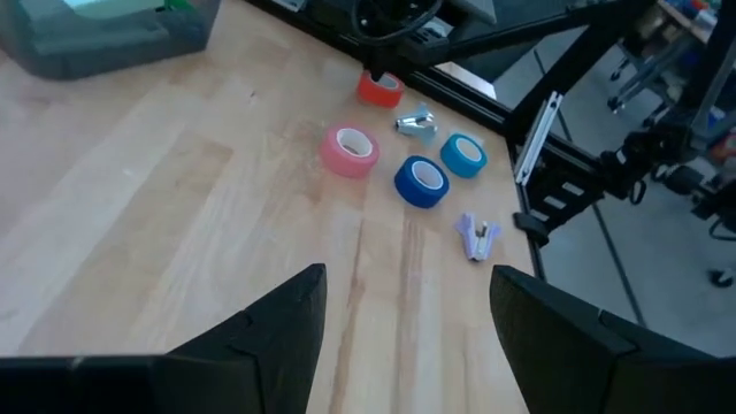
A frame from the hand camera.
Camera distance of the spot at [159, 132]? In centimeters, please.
around 33.0 centimeters
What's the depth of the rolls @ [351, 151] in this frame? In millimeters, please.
around 423 millimeters
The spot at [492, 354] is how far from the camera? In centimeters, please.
around 35.2 centimeters
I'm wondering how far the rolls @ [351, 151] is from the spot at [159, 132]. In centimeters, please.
around 19.1 centimeters
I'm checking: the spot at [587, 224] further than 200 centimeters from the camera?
yes
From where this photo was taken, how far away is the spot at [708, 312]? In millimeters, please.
around 2480 millimeters
